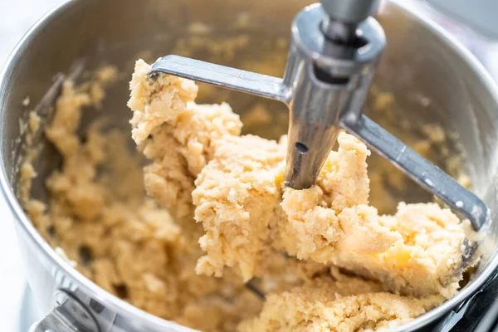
As far as I can tell, the dough clump near <290, 215> is 0.282 m from the camera.
Going straight from the spot at <361, 59> to the dough clump near <290, 215> covers 0.075 m.
The z-distance from the camera to the spot at <402, 67> is 0.357 m.
Going straight from the spot at <342, 249> to the spot at <402, 67> covers 0.109 m.
Looking through the camera, the spot at <255, 153> is about 0.301 m away.
Of the spot at <342, 249> and the spot at <361, 59>, the camera is farther from the spot at <342, 249>.
